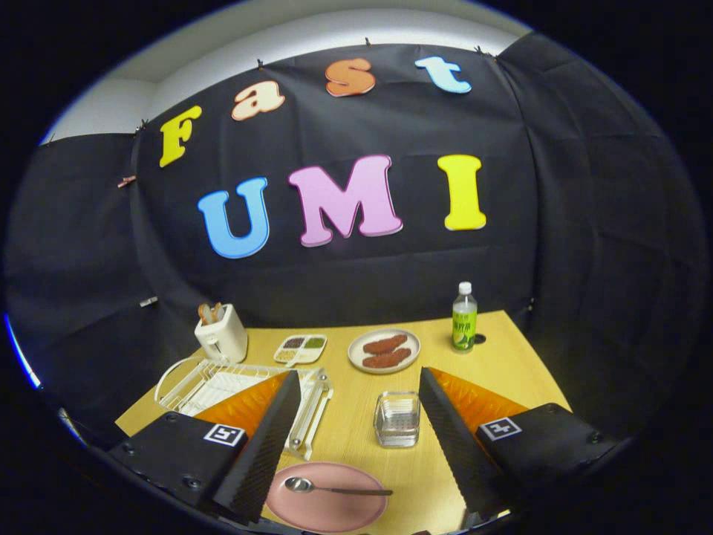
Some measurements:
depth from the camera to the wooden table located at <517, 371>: 42.9 centimetres
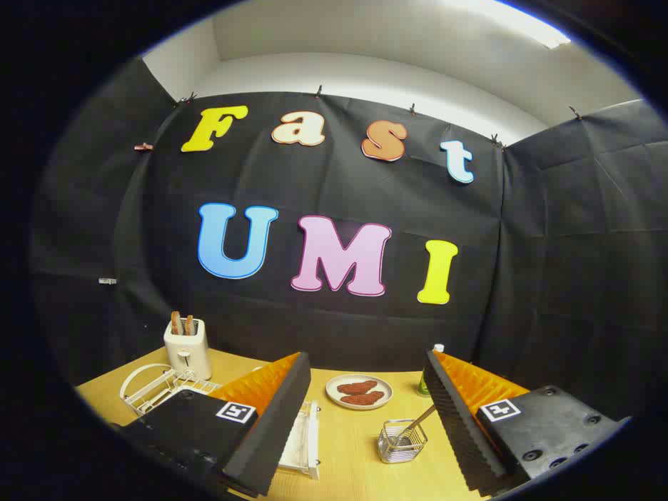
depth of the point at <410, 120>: 96.0 centimetres
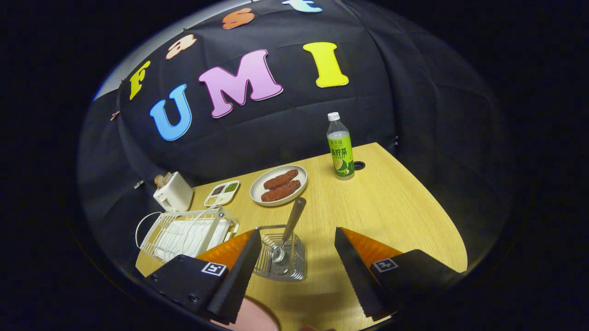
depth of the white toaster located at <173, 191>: 47.6 centimetres
